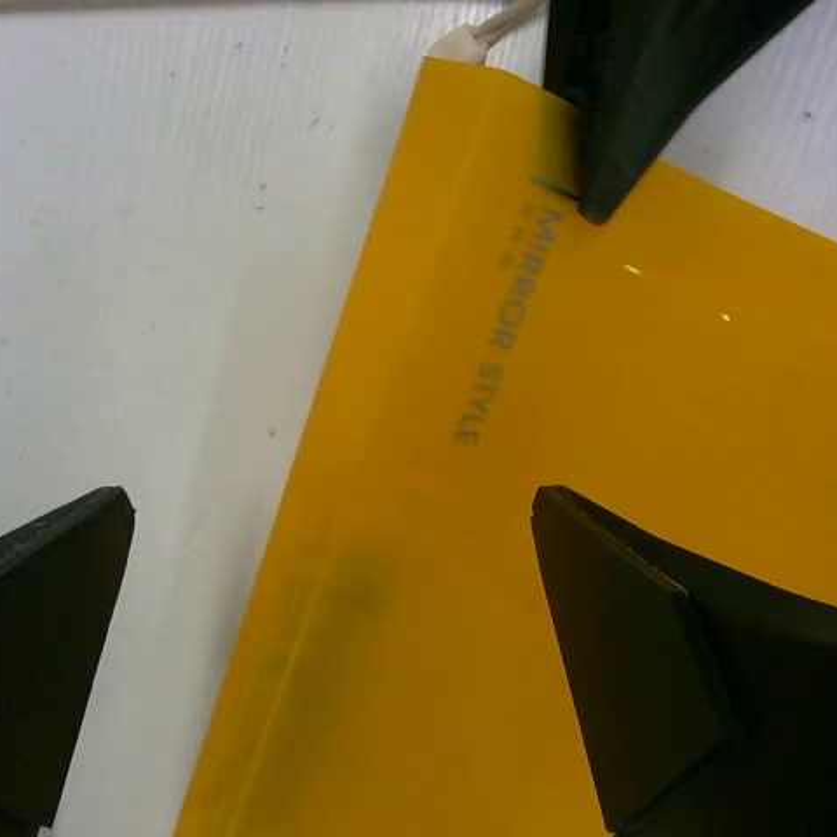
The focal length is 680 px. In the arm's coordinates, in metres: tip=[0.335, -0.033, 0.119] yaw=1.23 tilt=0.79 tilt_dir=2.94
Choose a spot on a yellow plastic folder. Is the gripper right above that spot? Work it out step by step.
Yellow plastic folder: pixel (689, 361)
Where the gripper would land: (332, 498)
Gap right in the image ≈ 0.082 m
Gap up in the image ≈ 0.030 m
Image right, in the arm's axes = (cos(yaw), sin(yaw)) = (cos(1.23), sin(1.23)) = (0.334, 0.942)
Image up, in the arm's axes = (-sin(yaw), cos(yaw)) = (-0.942, 0.334)
Move = gap right * image right + gap up * image up = 0.082 * (0.334, 0.942) + 0.030 * (-0.942, 0.334) = (-0.001, 0.087) m
New position = tip + move = (0.335, -0.033) + (-0.001, 0.087) = (0.334, 0.054) m
Length of the move = sqrt((-0.001)^2 + 0.087^2) = 0.087 m
Lined up (within 0.02 m)? 0.087 >= 0.02, so no
